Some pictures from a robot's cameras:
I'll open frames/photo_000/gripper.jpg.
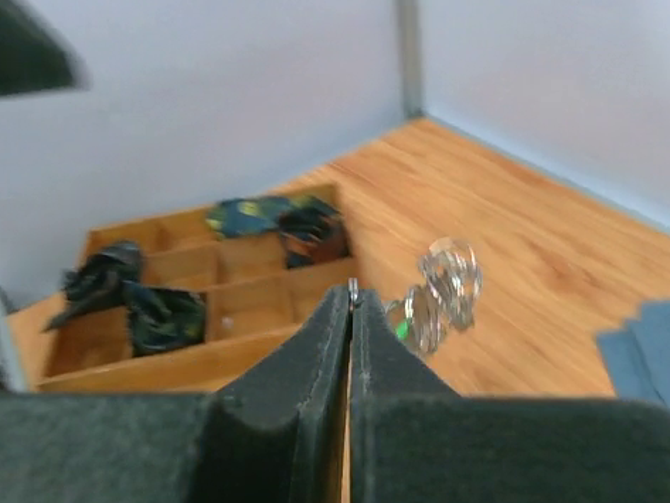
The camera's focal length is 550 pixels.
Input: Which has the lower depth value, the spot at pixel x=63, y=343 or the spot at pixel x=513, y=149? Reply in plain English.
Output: Comparing the spot at pixel x=63, y=343 with the spot at pixel x=513, y=149, the nearer to the camera is the spot at pixel x=63, y=343.
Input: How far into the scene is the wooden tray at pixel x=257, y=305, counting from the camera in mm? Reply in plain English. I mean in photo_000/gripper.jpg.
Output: The z-distance from the camera to the wooden tray at pixel x=257, y=305 is 665 mm.
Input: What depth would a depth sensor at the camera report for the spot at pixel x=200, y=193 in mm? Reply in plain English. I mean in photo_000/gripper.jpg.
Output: From the look of it, the spot at pixel x=200, y=193 is 870 mm from the camera.
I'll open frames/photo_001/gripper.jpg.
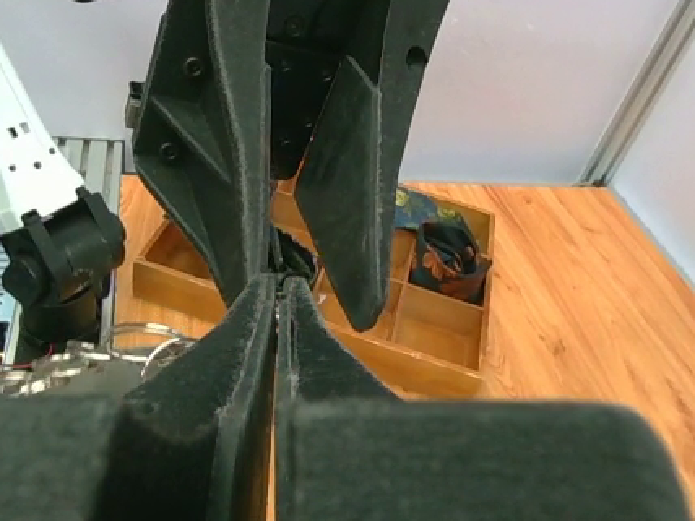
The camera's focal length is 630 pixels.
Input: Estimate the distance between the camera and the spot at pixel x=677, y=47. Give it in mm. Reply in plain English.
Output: The spot at pixel x=677, y=47 has a depth from the camera of 865 mm.
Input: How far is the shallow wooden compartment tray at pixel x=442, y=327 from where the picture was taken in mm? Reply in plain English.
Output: The distance between the camera and the shallow wooden compartment tray at pixel x=442, y=327 comes out to 679 mm.
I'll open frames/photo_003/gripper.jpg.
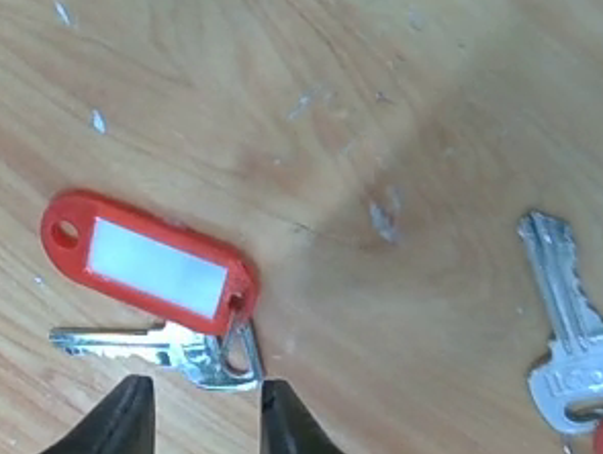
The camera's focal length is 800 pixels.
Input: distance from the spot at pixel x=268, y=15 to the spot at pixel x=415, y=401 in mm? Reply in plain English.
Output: Between the spot at pixel x=268, y=15 and the spot at pixel x=415, y=401, the distance is 89 mm.
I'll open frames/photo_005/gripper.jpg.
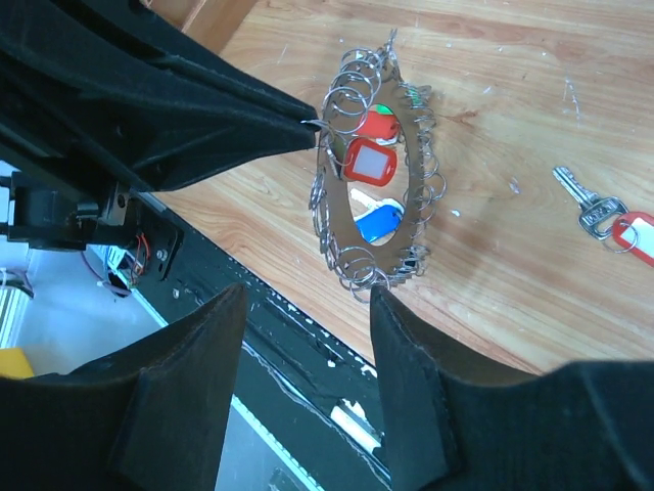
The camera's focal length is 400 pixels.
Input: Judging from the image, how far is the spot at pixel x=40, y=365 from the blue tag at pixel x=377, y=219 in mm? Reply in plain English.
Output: A straight line from the spot at pixel x=40, y=365 to the blue tag at pixel x=377, y=219 would be 678 mm long.
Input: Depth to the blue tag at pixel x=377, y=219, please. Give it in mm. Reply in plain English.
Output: The depth at the blue tag at pixel x=377, y=219 is 323 mm.
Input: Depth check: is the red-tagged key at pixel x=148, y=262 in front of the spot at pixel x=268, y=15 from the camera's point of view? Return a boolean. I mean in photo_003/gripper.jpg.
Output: False
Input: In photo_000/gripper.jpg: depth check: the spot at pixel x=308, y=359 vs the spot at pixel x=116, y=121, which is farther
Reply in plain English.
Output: Of the pair the spot at pixel x=308, y=359 and the spot at pixel x=116, y=121, the one farther out is the spot at pixel x=116, y=121.
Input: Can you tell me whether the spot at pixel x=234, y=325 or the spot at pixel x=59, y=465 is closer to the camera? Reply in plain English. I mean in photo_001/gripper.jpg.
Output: Between the spot at pixel x=234, y=325 and the spot at pixel x=59, y=465, the one closer to the camera is the spot at pixel x=59, y=465.
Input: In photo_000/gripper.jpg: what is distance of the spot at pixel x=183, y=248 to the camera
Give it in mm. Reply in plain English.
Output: The depth of the spot at pixel x=183, y=248 is 702 mm.
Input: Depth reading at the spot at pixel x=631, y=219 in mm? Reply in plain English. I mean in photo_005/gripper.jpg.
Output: Relative to the camera, the spot at pixel x=631, y=219 sits at a depth of 230 mm.
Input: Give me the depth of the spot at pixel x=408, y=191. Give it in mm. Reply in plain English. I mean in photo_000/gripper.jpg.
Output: The spot at pixel x=408, y=191 appears at a camera distance of 814 mm.
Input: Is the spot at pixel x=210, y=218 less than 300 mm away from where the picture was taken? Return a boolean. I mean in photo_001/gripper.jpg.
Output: True
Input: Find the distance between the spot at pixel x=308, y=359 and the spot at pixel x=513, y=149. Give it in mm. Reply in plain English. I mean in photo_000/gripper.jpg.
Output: Taking depth into account, the spot at pixel x=308, y=359 and the spot at pixel x=513, y=149 are 830 mm apart.
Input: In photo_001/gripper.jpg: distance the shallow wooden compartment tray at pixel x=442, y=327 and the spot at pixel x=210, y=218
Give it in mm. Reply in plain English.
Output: Measured point to point, the shallow wooden compartment tray at pixel x=442, y=327 and the spot at pixel x=210, y=218 are 524 mm apart.
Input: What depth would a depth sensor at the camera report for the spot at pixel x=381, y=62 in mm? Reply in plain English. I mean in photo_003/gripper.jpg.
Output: The camera is separated from the spot at pixel x=381, y=62 by 136 mm.
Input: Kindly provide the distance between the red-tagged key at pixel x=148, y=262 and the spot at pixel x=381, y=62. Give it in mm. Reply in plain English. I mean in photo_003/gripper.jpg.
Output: The 3D distance between the red-tagged key at pixel x=148, y=262 and the spot at pixel x=381, y=62 comes to 65 mm.
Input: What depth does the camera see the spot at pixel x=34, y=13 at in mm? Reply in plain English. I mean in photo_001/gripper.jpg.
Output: The camera is separated from the spot at pixel x=34, y=13 by 663 mm.
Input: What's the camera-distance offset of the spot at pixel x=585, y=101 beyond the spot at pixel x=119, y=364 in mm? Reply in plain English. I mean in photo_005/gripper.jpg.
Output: The depth of the spot at pixel x=585, y=101 exceeds that of the spot at pixel x=119, y=364 by 174 mm.
